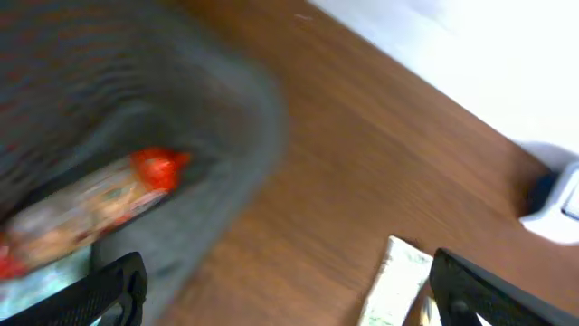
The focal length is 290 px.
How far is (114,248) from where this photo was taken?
1.395 feet

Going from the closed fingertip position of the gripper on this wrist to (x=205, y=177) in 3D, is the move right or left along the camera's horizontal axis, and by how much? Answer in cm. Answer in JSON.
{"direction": "left", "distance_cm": 13.5}

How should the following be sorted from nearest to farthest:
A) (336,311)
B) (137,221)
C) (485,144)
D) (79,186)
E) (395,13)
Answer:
(79,186), (137,221), (336,311), (395,13), (485,144)

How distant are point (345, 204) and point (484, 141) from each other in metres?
0.32

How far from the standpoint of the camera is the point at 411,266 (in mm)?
503

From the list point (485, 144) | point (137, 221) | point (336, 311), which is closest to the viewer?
point (137, 221)

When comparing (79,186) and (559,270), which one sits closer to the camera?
(79,186)

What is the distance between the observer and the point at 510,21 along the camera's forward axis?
42.6 cm

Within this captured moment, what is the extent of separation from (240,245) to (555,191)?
564 mm

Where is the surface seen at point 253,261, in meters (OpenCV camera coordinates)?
(-0.059, 0.157, 0.474)

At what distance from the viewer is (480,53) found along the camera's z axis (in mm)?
492

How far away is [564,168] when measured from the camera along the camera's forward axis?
57.2 centimetres

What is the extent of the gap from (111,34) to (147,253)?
36.8 centimetres

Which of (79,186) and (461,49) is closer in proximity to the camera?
(79,186)

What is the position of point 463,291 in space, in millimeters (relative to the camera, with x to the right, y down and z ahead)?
(46, 34, 78)

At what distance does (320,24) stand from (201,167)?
37.3 centimetres

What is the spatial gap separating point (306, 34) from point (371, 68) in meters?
0.15

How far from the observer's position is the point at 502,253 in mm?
534

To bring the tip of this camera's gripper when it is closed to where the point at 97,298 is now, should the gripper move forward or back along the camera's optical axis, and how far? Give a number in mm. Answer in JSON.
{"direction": "back", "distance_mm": 24}

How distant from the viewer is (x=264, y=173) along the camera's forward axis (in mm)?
509

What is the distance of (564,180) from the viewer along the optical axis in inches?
20.16

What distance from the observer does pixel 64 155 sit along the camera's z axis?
0.42 meters

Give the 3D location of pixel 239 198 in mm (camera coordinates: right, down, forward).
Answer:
(-85, 58, 491)

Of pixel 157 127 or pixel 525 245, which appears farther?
pixel 525 245

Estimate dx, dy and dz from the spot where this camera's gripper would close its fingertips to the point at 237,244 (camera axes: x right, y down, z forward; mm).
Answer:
(-85, 96, 382)

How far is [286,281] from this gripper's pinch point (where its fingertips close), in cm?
40.9

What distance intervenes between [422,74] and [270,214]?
416 millimetres
